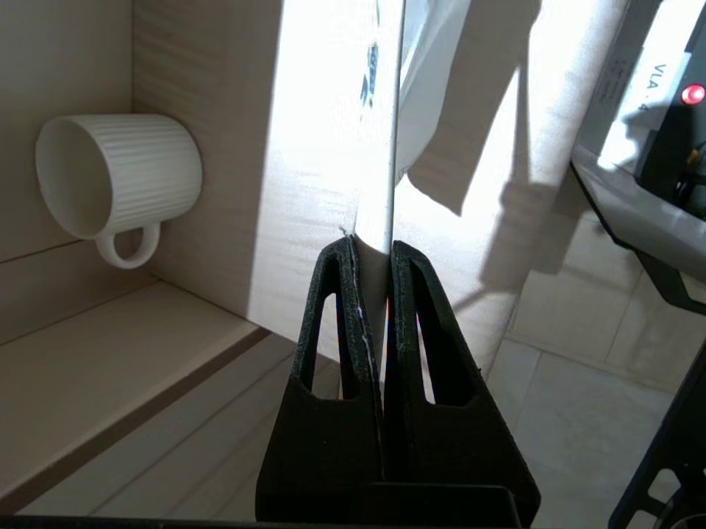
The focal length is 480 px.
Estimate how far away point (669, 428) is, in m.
0.382
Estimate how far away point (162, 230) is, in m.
0.445
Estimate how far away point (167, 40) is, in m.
0.386
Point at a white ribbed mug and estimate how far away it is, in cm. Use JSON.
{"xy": [117, 175], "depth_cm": 33.2}
